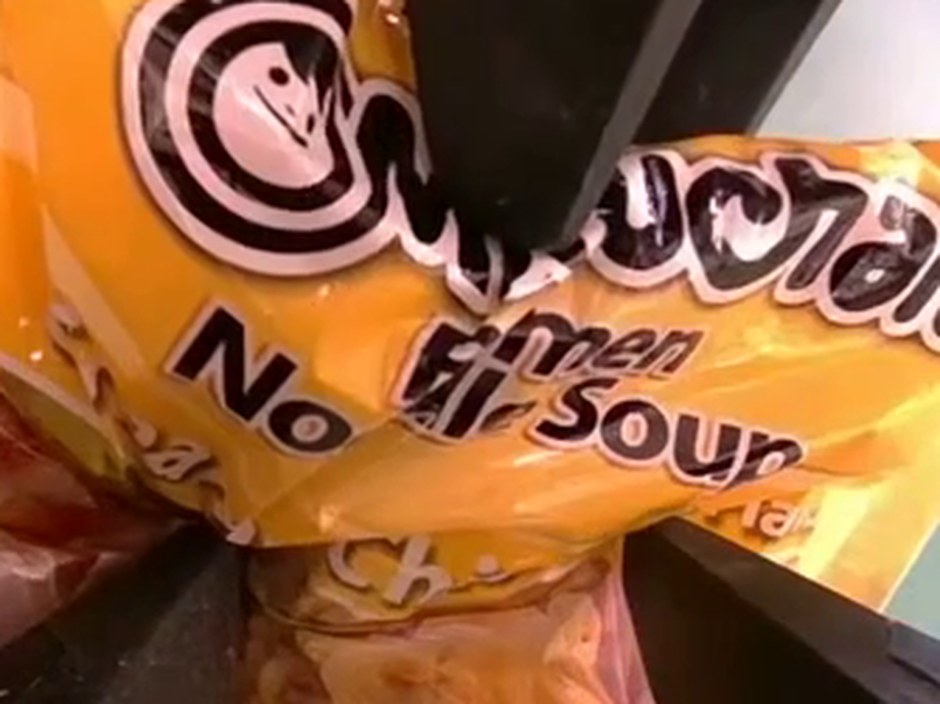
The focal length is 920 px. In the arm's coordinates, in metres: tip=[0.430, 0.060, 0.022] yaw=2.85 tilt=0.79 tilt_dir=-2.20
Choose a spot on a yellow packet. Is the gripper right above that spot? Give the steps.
Yellow packet: at (548, 267)
Spot straight below the gripper: (466, 564)
Error right in the image ≈ -0.009 m (measured in the arm's xy plane; from this camera angle, the point appears right of the landing spot)
Error up in the image ≈ 0.017 m
Image right, in the arm's axes = (cos(yaw), sin(yaw)) = (cos(2.85), sin(2.85)) = (-0.958, 0.287)
Image up, in the arm's axes = (-sin(yaw), cos(yaw)) = (-0.287, -0.958)
Move = error right × image right + error up × image up = -0.009 × (-0.958, 0.287) + 0.017 × (-0.287, -0.958) = (0.004, -0.019) m
New position = tip + move = (0.430, 0.060) + (0.004, -0.019) = (0.434, 0.041) m
Length of the move = √(0.004² + (-0.019)²) = 0.019 m
Lined up (within 0.02 m)? 0.019 < 0.02, so yes
